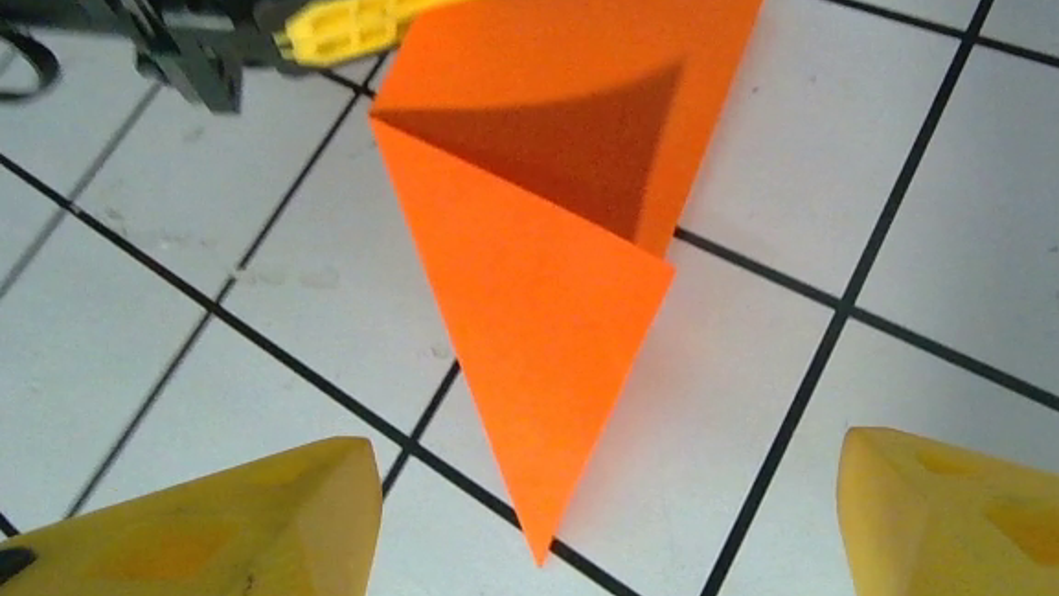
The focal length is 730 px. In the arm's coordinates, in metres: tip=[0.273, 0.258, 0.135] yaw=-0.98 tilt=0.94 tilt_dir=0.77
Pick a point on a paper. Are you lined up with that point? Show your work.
Paper: pixel (552, 271)
Going straight down, the gripper lands at: (709, 516)
Offset right in the image ≈ -0.033 m
Offset up in the image ≈ 0.061 m
Image right, in the arm's axes = (cos(yaw), sin(yaw)) = (cos(-0.98), sin(-0.98)) = (0.557, -0.830)
Image up, in the arm's axes = (-sin(yaw), cos(yaw)) = (0.830, 0.557)
Move = offset right × image right + offset up × image up = -0.033 × (0.557, -0.830) + 0.061 × (0.830, 0.557) = (0.032, 0.061) m
Goal = tip + move = (0.273, 0.258) + (0.032, 0.061) = (0.305, 0.319) m
Distance to move = √(0.032² + 0.061²) = 0.069 m
Lined up (within 0.02 m)? 0.069 ≥ 0.02, so no
